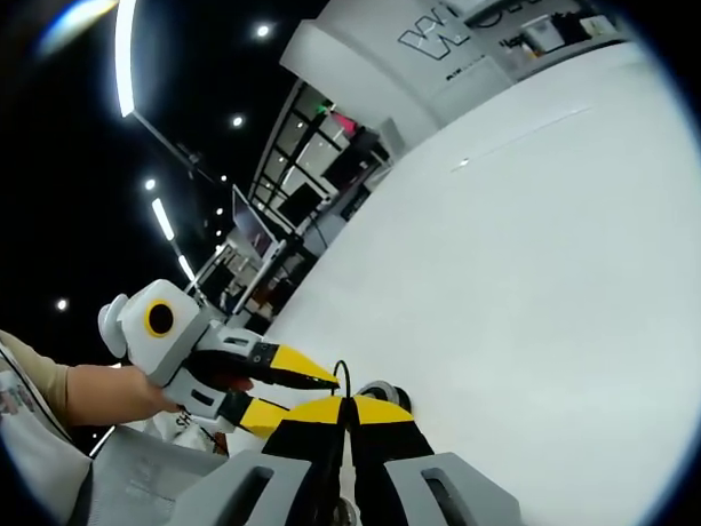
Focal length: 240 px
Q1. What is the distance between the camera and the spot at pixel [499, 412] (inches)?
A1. 3.4

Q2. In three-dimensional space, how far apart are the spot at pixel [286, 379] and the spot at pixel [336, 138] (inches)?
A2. 135.2

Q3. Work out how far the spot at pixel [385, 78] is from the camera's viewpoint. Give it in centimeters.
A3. 150.0

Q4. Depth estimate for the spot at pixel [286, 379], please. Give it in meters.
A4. 0.151

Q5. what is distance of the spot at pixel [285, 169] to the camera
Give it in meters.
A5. 3.855

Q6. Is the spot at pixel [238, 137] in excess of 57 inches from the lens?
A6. Yes

